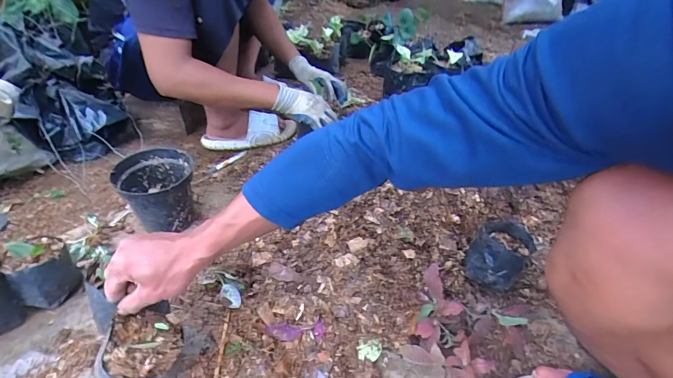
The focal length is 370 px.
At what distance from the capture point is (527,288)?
2.129ft

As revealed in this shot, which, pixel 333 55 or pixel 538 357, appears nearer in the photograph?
pixel 538 357

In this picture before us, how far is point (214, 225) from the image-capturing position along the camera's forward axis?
0.429m

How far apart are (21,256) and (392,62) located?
3.817 feet

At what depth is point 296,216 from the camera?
0.419m

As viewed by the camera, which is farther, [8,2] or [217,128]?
[8,2]

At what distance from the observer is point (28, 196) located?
0.948m

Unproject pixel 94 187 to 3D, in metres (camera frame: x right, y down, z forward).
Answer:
(-0.643, -0.005, 0.973)

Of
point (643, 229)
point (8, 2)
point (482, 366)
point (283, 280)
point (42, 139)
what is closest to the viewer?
point (643, 229)

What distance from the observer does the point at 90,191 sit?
949 mm

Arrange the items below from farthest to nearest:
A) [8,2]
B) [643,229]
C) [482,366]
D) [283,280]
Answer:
[8,2], [283,280], [482,366], [643,229]

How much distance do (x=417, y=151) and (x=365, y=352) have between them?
1.238 ft

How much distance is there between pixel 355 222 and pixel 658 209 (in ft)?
1.683

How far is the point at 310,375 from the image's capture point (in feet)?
1.785

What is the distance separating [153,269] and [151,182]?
1.637ft

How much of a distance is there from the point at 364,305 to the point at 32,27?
1.467 meters

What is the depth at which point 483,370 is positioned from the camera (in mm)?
505

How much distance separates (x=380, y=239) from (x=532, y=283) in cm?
28.9

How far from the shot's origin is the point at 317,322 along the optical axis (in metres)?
0.597

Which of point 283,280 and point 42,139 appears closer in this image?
point 283,280

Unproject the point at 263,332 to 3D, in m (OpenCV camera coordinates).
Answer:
(-0.118, 0.230, 0.588)

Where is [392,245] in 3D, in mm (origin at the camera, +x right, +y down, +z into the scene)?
(103, 103, 670)

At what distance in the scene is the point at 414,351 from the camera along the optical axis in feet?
1.773
